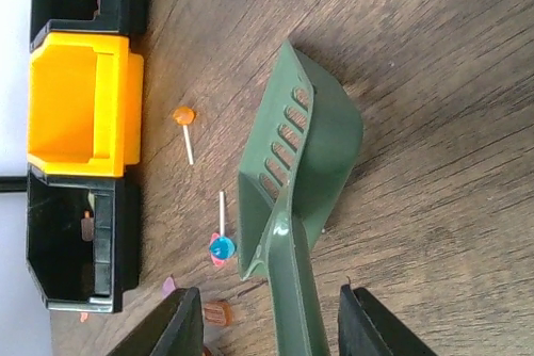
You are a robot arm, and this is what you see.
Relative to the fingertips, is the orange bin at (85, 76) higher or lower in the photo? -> Higher
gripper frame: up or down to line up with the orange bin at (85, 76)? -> Down
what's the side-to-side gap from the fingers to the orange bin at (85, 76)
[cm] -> Left 20.2 cm
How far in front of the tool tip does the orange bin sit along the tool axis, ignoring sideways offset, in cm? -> 38.1 cm
